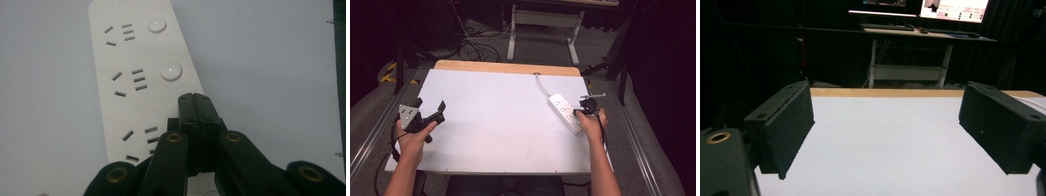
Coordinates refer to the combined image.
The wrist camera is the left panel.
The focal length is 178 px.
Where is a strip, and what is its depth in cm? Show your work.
Pixel: (135, 77)
Opposite edges: (97, 85), (196, 72)
Span in the image = sqrt((196 - 97)^2 + (85 - 72)^2) = 100 px
Real span ≈ 6.8 cm
Distance = focal length * real span / span in the image = 178 * 6.8 / 100 = 12.1 cm
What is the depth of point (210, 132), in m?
0.07
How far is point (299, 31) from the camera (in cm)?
16.7
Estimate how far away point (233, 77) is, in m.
0.15
